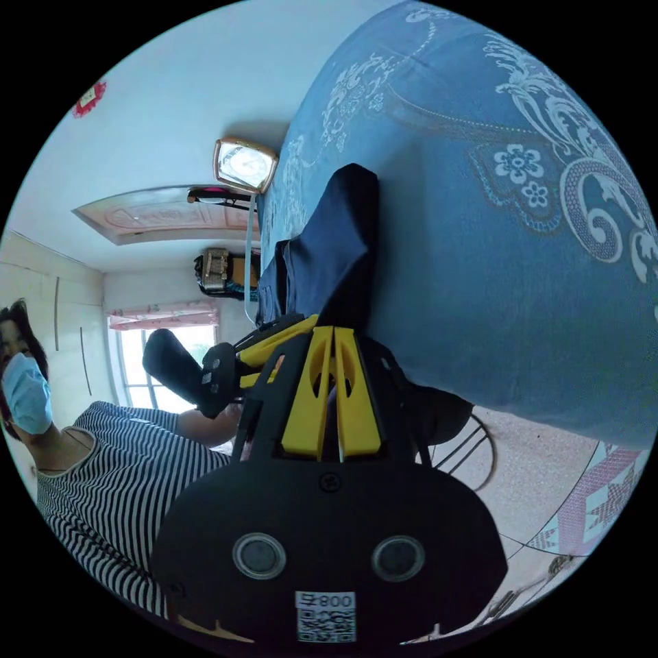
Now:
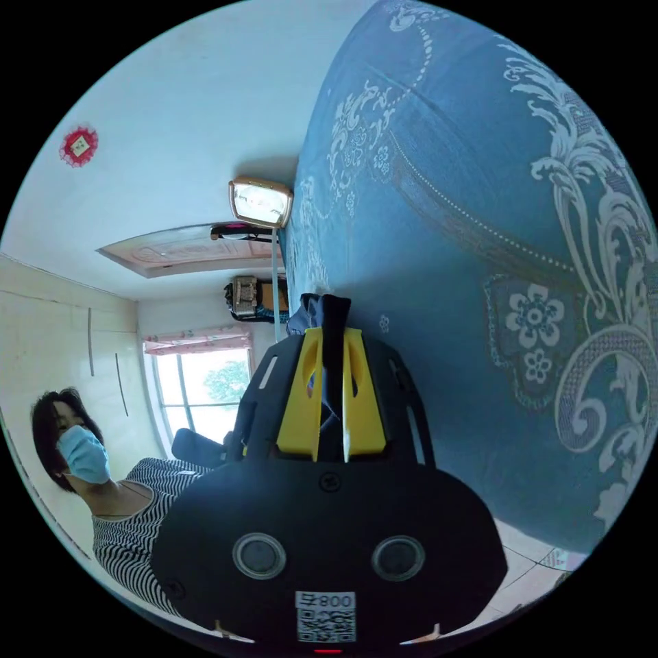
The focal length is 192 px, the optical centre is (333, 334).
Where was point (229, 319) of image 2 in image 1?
[197, 294]
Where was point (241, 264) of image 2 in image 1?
[214, 235]
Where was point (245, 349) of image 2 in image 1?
[211, 326]
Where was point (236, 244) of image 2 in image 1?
[211, 211]
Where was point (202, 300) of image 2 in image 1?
[171, 273]
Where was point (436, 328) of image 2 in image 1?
[428, 202]
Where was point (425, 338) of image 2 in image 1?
[416, 216]
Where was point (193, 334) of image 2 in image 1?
[159, 308]
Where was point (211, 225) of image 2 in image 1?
[189, 187]
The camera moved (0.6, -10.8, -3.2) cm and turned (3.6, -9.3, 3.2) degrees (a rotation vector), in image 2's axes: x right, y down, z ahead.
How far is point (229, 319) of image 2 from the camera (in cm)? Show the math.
In image 1: (197, 294)
Lens distortion: too large to triangulate
Depth by eye ≈ 304.9 cm
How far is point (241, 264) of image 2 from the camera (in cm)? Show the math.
In image 1: (214, 235)
Lens distortion: too large to triangulate
Depth by eye ≈ 216.8 cm
